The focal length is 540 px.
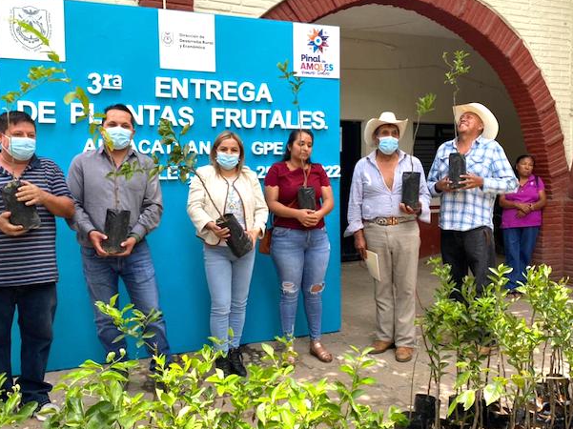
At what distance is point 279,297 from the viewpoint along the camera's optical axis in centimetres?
428

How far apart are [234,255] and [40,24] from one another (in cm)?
199

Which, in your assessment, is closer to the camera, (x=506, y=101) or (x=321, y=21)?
(x=321, y=21)

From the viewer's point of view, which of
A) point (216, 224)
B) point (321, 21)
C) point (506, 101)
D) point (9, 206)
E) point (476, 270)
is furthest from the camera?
point (506, 101)

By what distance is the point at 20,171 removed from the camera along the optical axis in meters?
2.95

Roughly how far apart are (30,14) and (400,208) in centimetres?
284

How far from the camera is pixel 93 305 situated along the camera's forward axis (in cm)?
364

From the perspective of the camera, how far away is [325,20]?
7.55m

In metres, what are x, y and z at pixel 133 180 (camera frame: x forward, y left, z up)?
(3.39, 0.95, 0.21)

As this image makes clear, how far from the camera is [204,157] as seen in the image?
4088mm

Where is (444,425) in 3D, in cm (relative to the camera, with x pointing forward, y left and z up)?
(248, -71, -95)

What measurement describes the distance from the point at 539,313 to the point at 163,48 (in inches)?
118

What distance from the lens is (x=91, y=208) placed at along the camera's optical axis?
334 cm

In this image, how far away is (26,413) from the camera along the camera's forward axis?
1.44 m

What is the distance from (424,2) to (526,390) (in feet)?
14.6

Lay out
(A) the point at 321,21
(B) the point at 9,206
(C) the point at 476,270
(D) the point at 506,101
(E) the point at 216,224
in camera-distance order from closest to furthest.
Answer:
1. (B) the point at 9,206
2. (E) the point at 216,224
3. (C) the point at 476,270
4. (A) the point at 321,21
5. (D) the point at 506,101

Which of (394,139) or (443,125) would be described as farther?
(443,125)

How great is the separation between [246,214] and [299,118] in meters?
0.82

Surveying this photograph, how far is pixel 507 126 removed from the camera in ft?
31.9

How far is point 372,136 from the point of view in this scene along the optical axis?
166 inches

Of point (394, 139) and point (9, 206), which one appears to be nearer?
point (9, 206)

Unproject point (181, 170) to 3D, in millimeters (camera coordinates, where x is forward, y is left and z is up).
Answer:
(2512, 485, 206)

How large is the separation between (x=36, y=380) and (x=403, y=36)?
7.22 m
